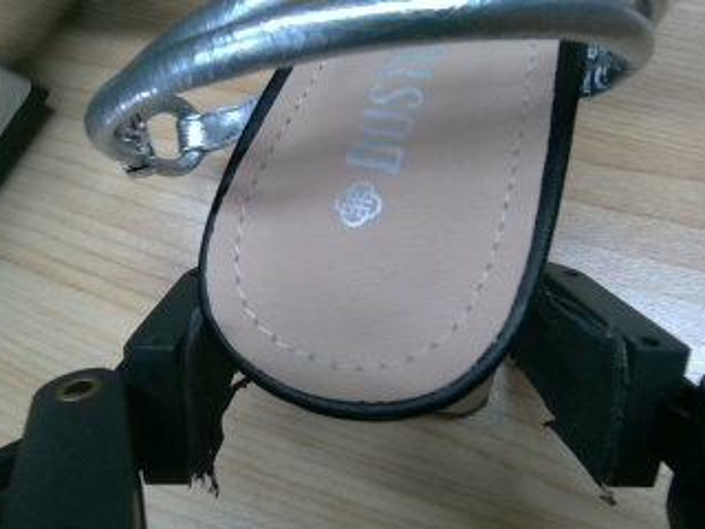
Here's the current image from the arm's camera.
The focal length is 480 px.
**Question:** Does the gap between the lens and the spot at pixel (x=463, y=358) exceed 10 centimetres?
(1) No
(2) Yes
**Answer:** 1

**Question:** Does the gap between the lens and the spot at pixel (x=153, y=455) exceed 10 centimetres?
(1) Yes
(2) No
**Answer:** 2

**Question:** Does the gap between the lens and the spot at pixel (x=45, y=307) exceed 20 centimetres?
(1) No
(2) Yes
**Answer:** 1

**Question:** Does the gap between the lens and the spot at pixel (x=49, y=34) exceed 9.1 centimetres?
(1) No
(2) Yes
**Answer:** 2

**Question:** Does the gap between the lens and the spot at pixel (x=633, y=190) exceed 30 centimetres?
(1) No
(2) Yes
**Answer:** 1

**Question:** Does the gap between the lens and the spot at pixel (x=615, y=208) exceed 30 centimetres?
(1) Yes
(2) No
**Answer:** 2

